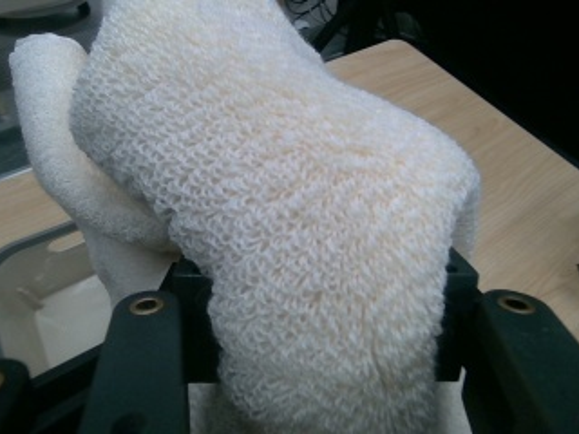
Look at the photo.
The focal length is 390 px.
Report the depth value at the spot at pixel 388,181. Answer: 0.066 meters, roughly.
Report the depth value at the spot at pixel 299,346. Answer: 0.062 meters, roughly.
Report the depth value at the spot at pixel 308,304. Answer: 0.062 meters, roughly.
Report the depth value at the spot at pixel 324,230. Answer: 0.063 meters, roughly.
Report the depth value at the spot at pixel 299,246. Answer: 0.063 meters, roughly.
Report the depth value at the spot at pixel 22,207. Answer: 0.452 meters, roughly.
